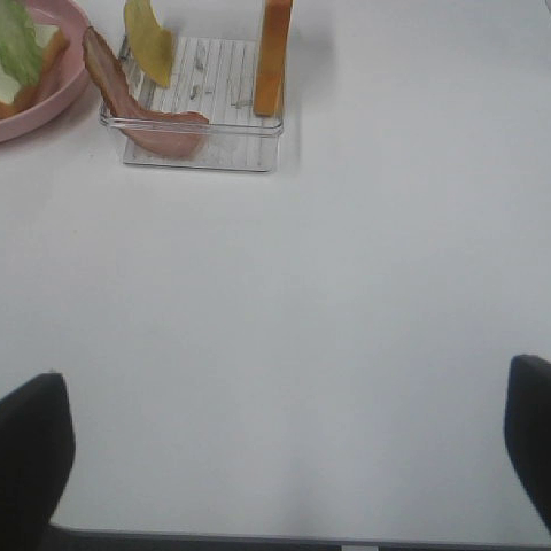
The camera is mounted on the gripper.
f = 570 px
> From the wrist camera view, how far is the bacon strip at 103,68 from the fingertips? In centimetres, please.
35.6 centimeters
